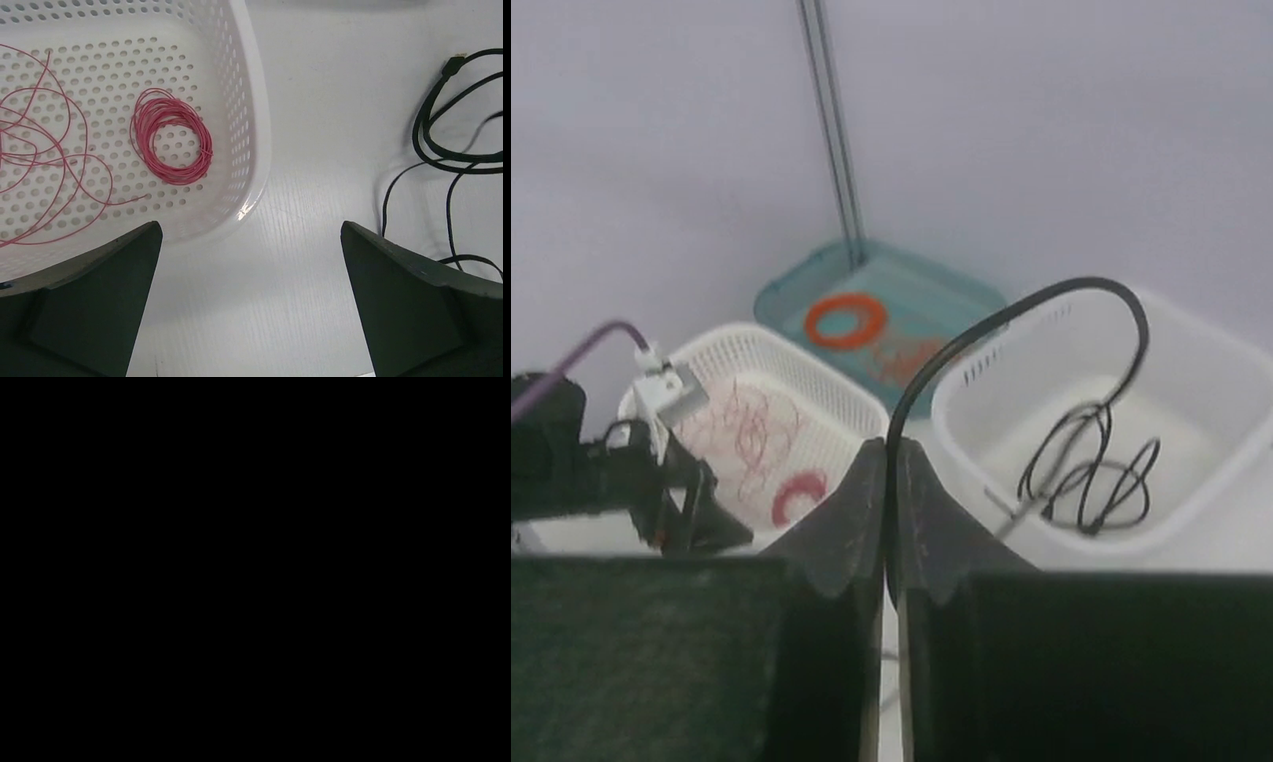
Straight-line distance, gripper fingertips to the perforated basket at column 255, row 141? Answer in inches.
approx. 3.4 inches
